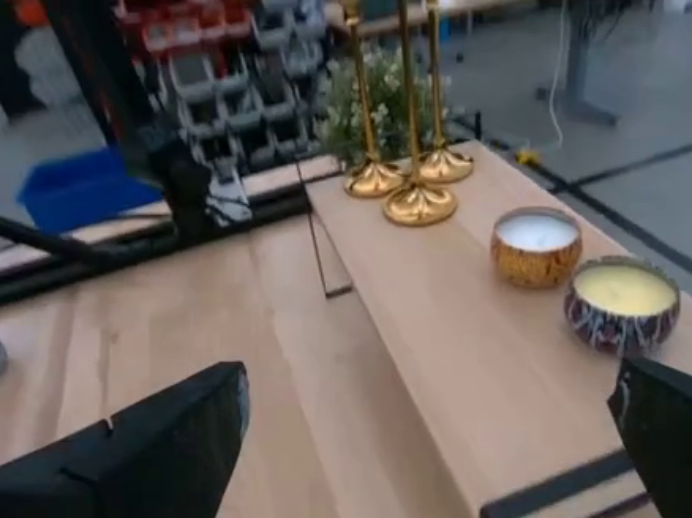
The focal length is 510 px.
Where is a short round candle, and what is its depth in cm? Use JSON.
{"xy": [536, 234], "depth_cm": 35.0}
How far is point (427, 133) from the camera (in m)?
0.626
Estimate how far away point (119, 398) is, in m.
0.534
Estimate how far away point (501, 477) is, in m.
0.252
